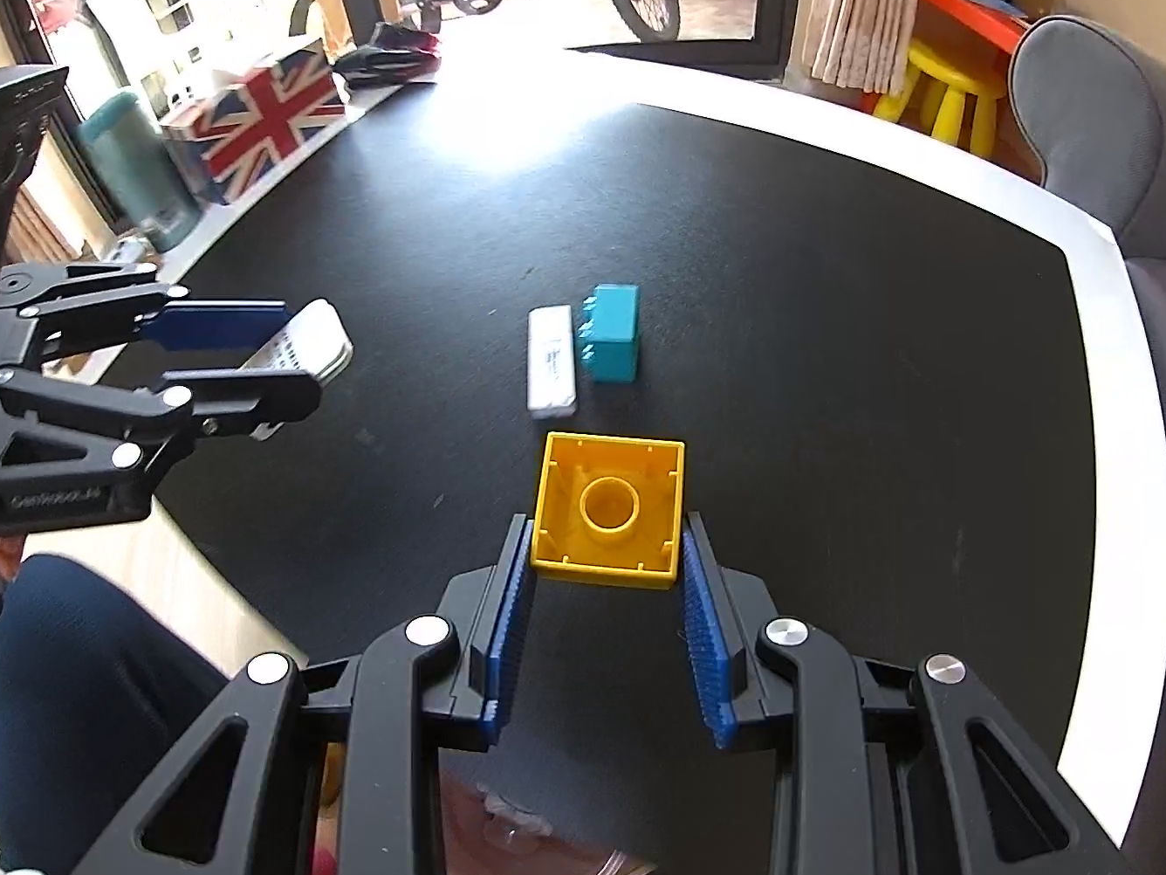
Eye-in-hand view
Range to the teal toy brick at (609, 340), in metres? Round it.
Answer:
0.23 metres
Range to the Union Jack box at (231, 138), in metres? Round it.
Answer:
0.35 metres
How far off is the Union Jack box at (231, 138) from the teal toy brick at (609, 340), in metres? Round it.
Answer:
0.41 metres
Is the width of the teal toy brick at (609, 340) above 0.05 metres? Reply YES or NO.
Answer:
NO
